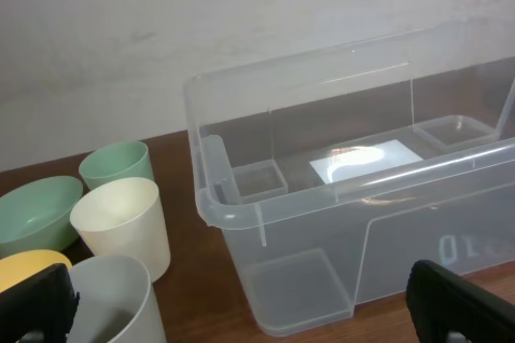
What's the horizontal offset of the green bowl at x=22, y=224 from the tool tip in this view? Answer: left by 27.8 centimeters
How far are you from the yellow bowl at x=10, y=270? Measure from the fingertips. Answer: about 31.3 centimeters
Is the container at x=386, y=156 positioned to the left or right of the gripper in this frame? Answer: right
Tell me the distance from the camera to the green bowl at x=22, y=224. Answer: about 43.3 centimeters
How much further along its pointing direction must the tool tip go to reach the level of the container at x=386, y=156? Answer: about 32.6 centimeters
